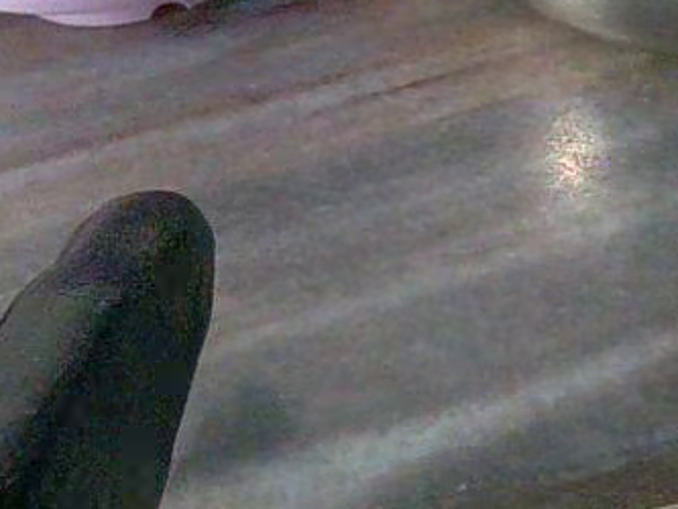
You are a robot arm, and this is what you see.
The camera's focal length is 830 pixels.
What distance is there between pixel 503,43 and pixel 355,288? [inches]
2.6
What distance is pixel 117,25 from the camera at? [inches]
7.4
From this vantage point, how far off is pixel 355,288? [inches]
4.8
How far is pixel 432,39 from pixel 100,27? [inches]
3.0
